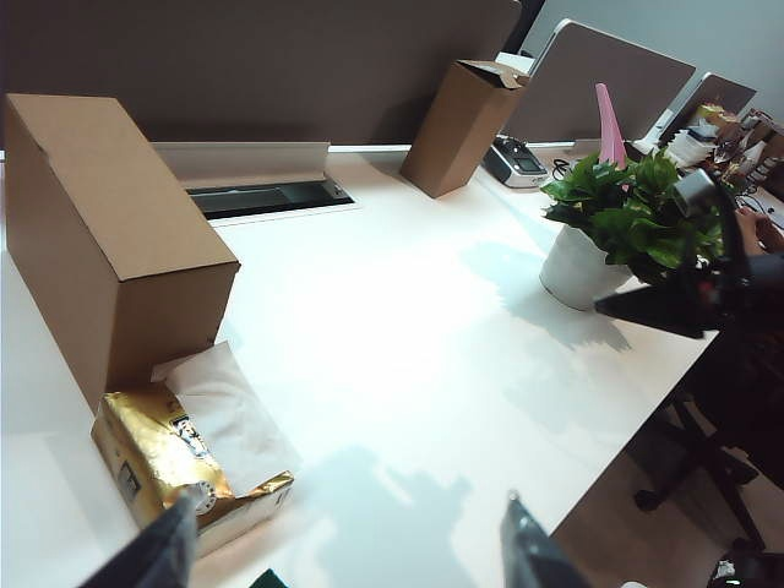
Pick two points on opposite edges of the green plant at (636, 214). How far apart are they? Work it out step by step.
Actual size ≈ 16.2 cm
Edge pixels: (600, 249), (677, 177)
Apparent size = √((677 − 600)² + (249 − 177)²) = 105 px
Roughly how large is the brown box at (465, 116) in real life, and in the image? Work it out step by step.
Actual size ≈ 26.5 cm
Edge pixels: (425, 190), (495, 62)
Apparent size = √((495 − 425)² + (190 − 62)²) = 146 px
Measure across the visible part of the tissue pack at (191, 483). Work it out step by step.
Actual size ≈ 15.1 cm
Edge pixels: (96, 417), (253, 526)
Apparent size = √((253 − 96)² + (526 − 417)²) = 191 px
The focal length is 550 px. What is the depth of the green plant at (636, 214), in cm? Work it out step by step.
Distance from the camera = focal length × actual size / apparent size = 550 × 16.2 / 105 = 84.9 cm
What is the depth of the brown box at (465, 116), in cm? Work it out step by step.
Distance from the camera = focal length × actual size / apparent size = 550 × 26.5 / 146 = 99.8 cm
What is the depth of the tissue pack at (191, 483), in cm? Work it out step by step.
Distance from the camera = focal length × actual size / apparent size = 550 × 15.1 / 191 = 43.5 cm
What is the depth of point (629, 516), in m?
1.884
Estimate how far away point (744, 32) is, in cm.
330.9
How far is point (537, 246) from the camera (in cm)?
115.9
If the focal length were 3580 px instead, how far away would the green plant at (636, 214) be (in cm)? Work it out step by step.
Distance from the camera = focal length × actual size / apparent size = 3580 × 16.2 / 105 = 552.3 cm
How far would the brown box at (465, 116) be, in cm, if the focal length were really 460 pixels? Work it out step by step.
Distance from the camera = focal length × actual size / apparent size = 460 × 26.5 / 146 = 83.5 cm
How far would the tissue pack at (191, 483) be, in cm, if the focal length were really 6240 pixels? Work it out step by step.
Distance from the camera = focal length × actual size / apparent size = 6240 × 15.1 / 191 = 493.3 cm
